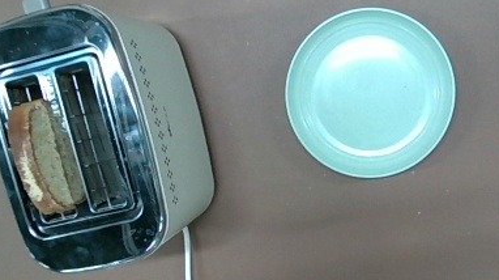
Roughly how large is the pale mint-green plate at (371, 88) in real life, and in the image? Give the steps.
Physical size: about 19.9 cm
Opposite edges: (370, 8), (370, 177)
Size in the image = 177 - 8 = 169 px
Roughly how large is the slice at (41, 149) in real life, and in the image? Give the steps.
Physical size: about 10.3 cm
Opposite edges: (27, 102), (60, 212)
Size in the image = sqrt((60 - 27)^2 + (212 - 102)^2) = 115 px
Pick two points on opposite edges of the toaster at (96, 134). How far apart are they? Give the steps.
Physical size: about 24.3 cm
Opposite edges: (60, 7), (133, 260)
Size in the image = sqrt((133 - 60)^2 + (260 - 7)^2) = 263 px
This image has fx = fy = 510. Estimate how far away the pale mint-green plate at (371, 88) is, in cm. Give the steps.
Distance = focal length * physical size / size in the image = 510 * 19.9 / 169 = 60.1 cm
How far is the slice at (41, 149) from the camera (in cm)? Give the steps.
Distance = focal length * physical size / size in the image = 510 * 10.3 / 115 = 45.7 cm
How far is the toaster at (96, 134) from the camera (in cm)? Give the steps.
Distance = focal length * physical size / size in the image = 510 * 24.3 / 263 = 47.1 cm
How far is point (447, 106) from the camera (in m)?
0.590
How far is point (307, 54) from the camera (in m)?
0.601
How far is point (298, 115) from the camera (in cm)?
61.2
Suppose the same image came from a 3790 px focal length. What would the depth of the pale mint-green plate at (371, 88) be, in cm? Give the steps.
Distance = focal length * physical size / size in the image = 3790 * 19.9 / 169 = 446.3 cm
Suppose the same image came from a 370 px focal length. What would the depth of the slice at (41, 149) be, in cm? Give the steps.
Distance = focal length * physical size / size in the image = 370 * 10.3 / 115 = 33.1 cm
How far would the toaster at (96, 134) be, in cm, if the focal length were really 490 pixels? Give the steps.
Distance = focal length * physical size / size in the image = 490 * 24.3 / 263 = 45.3 cm
